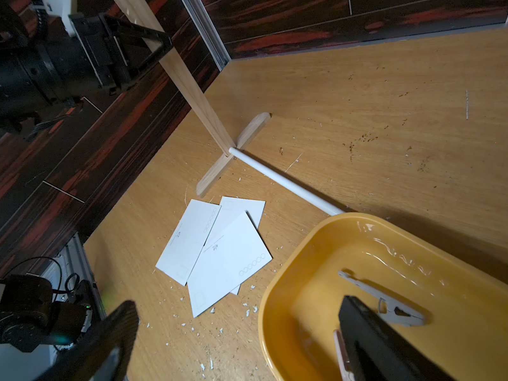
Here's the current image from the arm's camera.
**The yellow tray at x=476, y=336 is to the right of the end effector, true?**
yes

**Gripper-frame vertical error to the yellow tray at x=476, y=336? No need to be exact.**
down 10 centimeters

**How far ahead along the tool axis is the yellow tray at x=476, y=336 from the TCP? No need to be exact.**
5 centimeters

